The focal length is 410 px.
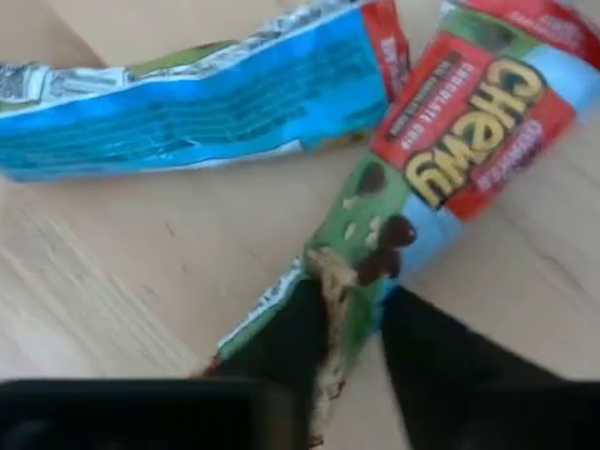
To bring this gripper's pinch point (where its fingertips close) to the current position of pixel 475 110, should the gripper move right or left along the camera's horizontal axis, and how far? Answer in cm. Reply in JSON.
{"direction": "right", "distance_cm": 2.2}

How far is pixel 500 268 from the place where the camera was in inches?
4.38

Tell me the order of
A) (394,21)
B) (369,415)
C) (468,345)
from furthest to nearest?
1. (369,415)
2. (394,21)
3. (468,345)

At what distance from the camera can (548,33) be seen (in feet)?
0.250

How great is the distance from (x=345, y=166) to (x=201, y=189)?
45 millimetres

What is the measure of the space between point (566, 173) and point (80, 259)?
150 mm

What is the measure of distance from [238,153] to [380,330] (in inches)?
2.35

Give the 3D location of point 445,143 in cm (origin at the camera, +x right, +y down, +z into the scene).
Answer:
(3.0, -1.7, 8.2)

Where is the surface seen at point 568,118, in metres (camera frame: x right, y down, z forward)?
(0.054, -0.021, 0.079)

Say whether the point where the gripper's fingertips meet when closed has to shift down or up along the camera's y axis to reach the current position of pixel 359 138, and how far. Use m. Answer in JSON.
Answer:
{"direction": "up", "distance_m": 0.043}

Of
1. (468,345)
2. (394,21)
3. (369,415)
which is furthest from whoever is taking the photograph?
(369,415)

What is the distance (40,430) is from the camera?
0.119ft

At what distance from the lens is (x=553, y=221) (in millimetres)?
107

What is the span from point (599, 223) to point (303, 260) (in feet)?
0.261

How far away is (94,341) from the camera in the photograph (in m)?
0.139

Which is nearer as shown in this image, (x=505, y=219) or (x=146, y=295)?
(x=505, y=219)

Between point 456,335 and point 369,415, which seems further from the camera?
point 369,415

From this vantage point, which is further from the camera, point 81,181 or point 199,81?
point 81,181

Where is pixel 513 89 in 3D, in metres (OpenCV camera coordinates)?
(0.041, -0.026, 0.077)

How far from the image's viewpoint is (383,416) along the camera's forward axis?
123mm

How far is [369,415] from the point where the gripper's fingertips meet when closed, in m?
0.043

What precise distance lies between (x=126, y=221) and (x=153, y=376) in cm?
5.3

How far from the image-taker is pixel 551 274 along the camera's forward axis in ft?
0.357

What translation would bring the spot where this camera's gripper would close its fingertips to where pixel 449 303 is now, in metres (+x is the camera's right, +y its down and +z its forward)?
(0.030, 0.003, 0.006)

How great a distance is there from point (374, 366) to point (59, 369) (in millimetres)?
109

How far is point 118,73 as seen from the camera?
0.099m

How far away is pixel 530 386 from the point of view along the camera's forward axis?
0.045 meters
